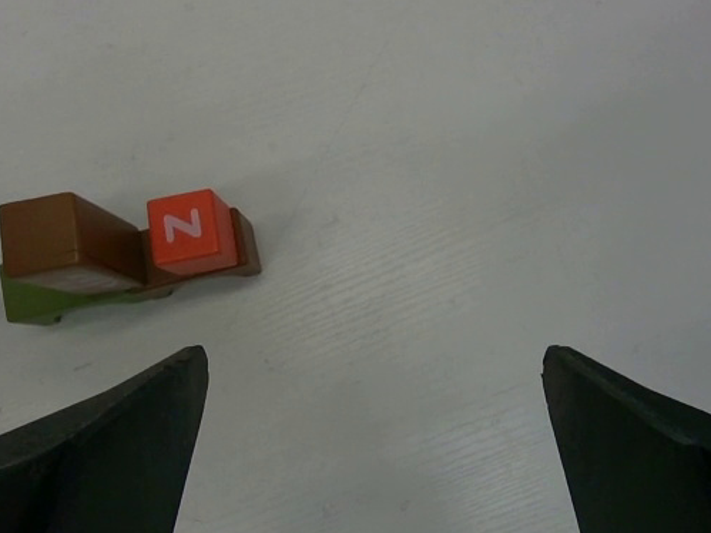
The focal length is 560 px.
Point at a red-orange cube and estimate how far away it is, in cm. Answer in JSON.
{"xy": [193, 235], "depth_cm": 23.4}
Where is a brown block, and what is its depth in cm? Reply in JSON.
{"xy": [63, 244], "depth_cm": 20.5}
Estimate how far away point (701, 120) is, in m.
0.298
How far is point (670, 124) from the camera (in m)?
0.298
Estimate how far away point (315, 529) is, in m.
0.273
